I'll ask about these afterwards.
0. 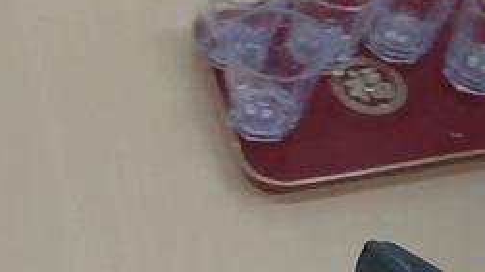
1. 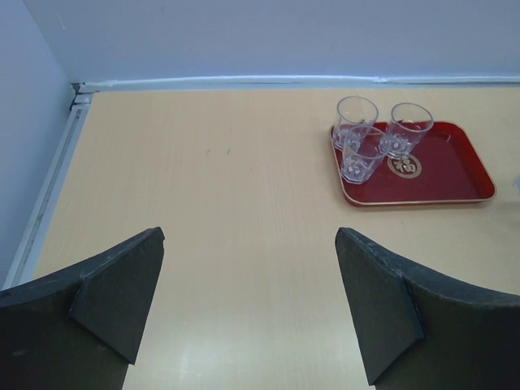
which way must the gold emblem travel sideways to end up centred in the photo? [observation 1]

Left.

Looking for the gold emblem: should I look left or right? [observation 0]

Right.

